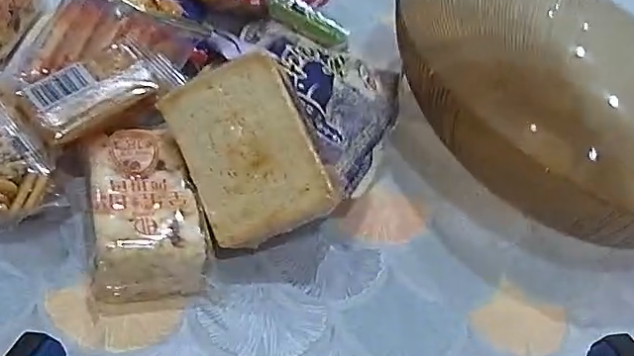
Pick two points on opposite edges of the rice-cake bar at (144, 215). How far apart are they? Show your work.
Real size ≈ 4.6 cm
Opposite edges: (91, 217), (202, 214)
Apparent size = √((202 − 91)² + (217 − 214)²) = 111 px
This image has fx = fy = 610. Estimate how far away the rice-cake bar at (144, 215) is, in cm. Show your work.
Depth = focal length × real size / apparent size = 610 × 4.6 / 111 = 25.3 cm
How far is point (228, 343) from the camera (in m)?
0.243
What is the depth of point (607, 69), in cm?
42.9
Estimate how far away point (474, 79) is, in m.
0.424
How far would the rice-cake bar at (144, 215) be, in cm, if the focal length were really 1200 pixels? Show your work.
Depth = focal length × real size / apparent size = 1200 × 4.6 / 111 = 49.7 cm
